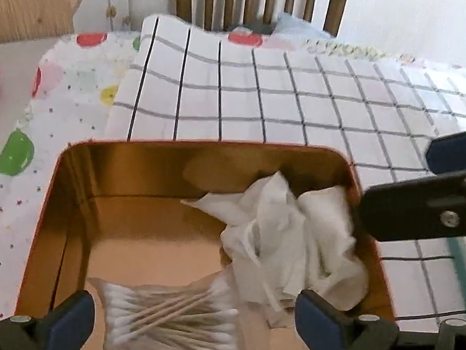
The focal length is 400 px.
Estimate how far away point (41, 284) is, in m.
0.206
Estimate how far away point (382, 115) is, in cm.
37.8
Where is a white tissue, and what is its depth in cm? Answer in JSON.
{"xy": [283, 244], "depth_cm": 23.7}
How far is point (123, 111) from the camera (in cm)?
34.8
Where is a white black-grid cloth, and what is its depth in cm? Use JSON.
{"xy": [192, 82], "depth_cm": 39.3}
